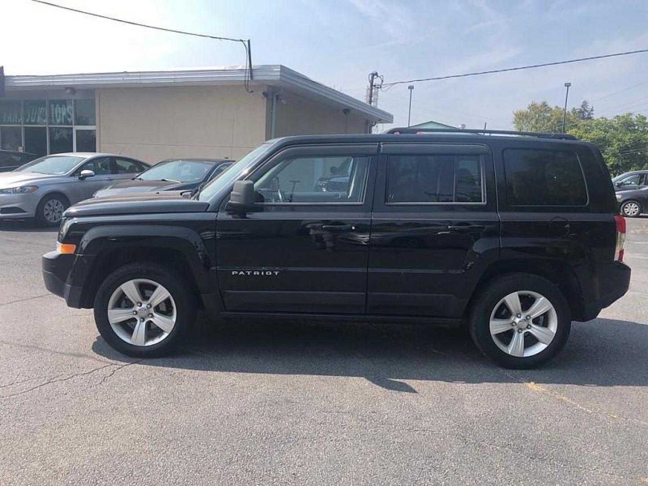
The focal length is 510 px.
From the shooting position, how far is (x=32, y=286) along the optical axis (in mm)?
6094

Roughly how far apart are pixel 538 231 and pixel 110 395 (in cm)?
339

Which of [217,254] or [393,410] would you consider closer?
[393,410]

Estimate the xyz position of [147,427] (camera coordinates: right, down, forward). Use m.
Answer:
(-1.08, 1.13, 3.12)

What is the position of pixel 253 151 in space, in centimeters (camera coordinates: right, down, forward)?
(-65, -84, 469)

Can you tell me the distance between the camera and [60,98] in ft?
60.7

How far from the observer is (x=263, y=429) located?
3.14 metres

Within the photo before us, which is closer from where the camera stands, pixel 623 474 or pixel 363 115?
pixel 623 474

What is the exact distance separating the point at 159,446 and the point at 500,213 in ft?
9.64

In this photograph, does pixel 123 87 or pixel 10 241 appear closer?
pixel 10 241

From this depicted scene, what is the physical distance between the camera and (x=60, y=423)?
10.2ft

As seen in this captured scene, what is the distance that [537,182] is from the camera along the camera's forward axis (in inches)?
162

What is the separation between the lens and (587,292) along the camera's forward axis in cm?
410

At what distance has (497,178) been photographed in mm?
4086

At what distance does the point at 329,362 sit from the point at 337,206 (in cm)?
129

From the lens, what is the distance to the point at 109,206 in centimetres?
417

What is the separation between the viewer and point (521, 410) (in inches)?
138

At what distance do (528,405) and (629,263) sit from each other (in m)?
7.06

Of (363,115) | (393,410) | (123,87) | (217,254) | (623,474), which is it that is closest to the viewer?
(623,474)

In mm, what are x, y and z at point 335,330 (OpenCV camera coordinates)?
(117, 860, 4992)

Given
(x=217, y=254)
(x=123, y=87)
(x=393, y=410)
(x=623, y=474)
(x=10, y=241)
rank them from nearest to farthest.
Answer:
(x=623, y=474) → (x=393, y=410) → (x=217, y=254) → (x=10, y=241) → (x=123, y=87)

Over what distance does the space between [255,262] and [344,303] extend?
79 centimetres

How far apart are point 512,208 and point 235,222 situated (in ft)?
7.21
